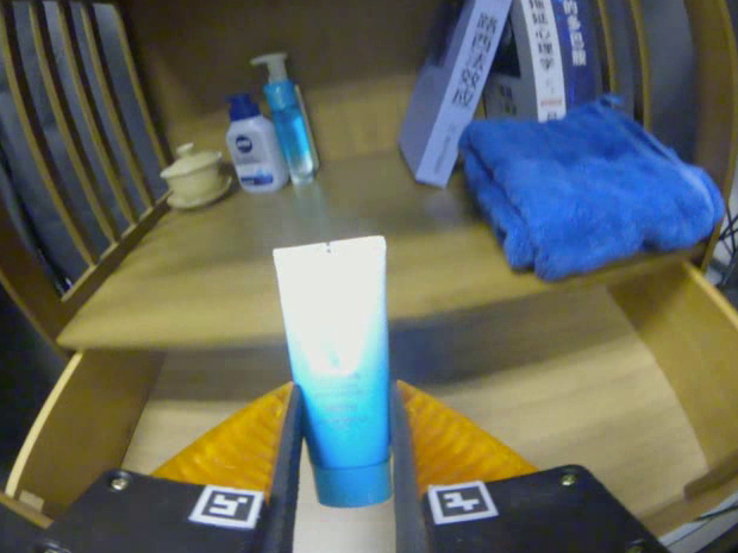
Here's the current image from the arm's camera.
> Is it more than 70 centimeters from the camera to the open wooden drawer located at (565, 382)? Return a boolean.
false
> Is the white-and-blue plastic tube located at (335, 357) more remote from the camera than the spot at (406, 245)? Return a boolean.
false
> Tell me how far into the scene the wooden table located at (244, 274) sits, measured from the camera.
30.9 centimeters
> If I drew a straight line from the open wooden drawer located at (565, 382) to the wooden table located at (244, 274), how long would it be?
29.7 centimeters
> What depth would a depth sensor at the camera report for the spot at (216, 416)?
32.4 centimeters
